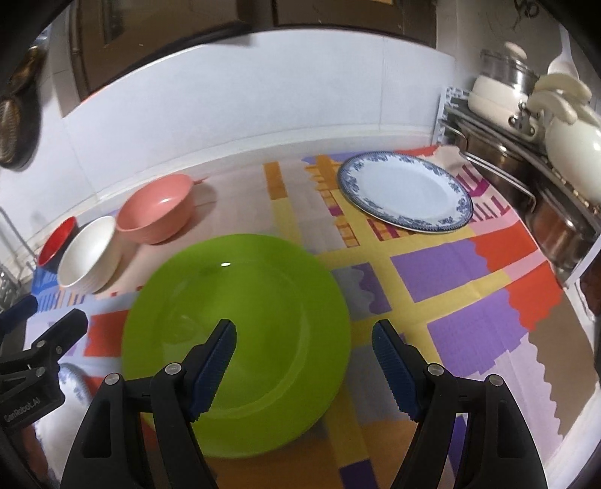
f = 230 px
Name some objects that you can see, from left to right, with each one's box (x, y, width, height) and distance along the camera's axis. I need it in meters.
pink bowl: [116, 174, 78, 70]; 0.304 m
green plate: [122, 234, 228, 223]; 0.171 m
white plate blue rim: [337, 151, 136, 82]; 0.318 m

